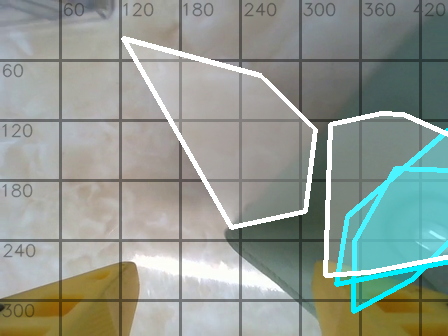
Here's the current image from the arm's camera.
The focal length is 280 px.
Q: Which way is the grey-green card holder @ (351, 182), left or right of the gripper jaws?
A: Right.
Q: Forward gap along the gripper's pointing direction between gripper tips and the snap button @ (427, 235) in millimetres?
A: ~8 mm.
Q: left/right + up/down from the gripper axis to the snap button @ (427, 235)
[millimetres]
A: 72 mm to the right; 10 mm up.
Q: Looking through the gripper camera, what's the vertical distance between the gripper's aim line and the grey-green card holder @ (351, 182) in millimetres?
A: 23 mm up.
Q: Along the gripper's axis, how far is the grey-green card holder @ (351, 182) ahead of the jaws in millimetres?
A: ~24 mm.
